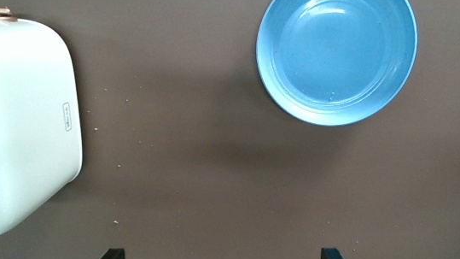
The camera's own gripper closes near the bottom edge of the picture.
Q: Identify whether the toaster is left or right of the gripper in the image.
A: left
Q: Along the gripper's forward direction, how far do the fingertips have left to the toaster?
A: 192 millimeters
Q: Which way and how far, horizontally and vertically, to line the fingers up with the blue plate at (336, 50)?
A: right by 129 millimeters, then up by 143 millimeters
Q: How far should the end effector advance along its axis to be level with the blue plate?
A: 281 millimeters
